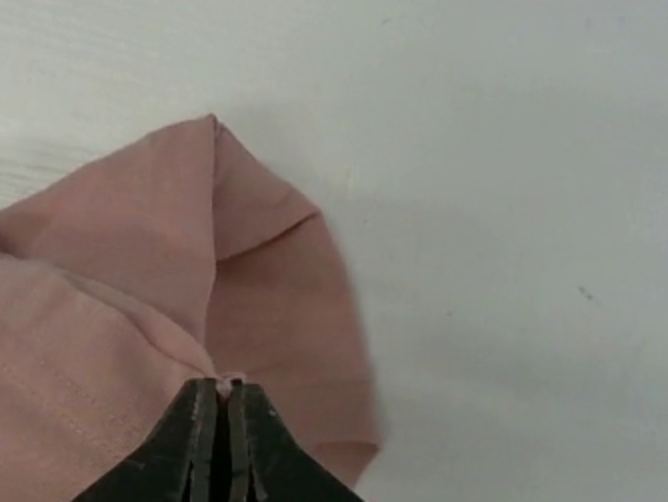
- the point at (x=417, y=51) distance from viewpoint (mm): 314
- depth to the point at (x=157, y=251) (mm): 254
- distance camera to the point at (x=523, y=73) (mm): 319
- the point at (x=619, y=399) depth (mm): 317
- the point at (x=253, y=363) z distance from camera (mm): 292
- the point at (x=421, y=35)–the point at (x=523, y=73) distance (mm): 42
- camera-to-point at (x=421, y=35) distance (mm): 314
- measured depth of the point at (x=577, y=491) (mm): 312
